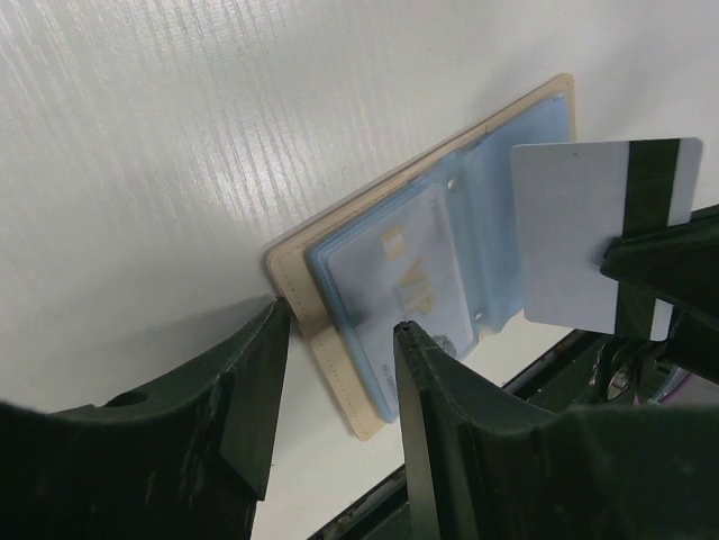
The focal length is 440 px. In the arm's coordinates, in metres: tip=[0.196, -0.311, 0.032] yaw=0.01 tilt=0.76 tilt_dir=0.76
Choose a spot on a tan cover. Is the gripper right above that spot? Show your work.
Tan cover: at (290, 272)
Spot straight below the gripper: (322, 315)
Gap right in the picture ≈ -0.011 m
Gap up in the picture ≈ 0.019 m
Picture right, in the arm's axes = (cos(yaw), sin(yaw)) = (cos(0.01), sin(0.01)) = (1.000, 0.010)
Picture up, in the arm's axes = (-sin(yaw), cos(yaw)) = (-0.010, 1.000)
Move = gap right × picture right + gap up × picture up = -0.011 × (1.000, 0.010) + 0.019 × (-0.010, 1.000) = (-0.011, 0.019) m
New position = tip + move = (0.196, -0.311) + (-0.011, 0.019) = (0.185, -0.292) m
Length of the move = √((-0.011)² + 0.019²) = 0.022 m
Lined up (within 0.02 m)? 0.022 ≥ 0.02, so no
